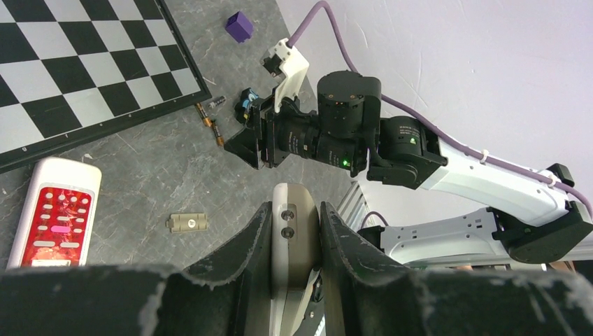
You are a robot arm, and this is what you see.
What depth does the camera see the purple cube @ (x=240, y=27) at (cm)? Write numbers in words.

fifty-six centimetres

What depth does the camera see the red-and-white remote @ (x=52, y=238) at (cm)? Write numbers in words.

twenty-seven centimetres

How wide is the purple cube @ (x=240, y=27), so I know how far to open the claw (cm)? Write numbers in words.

five centimetres

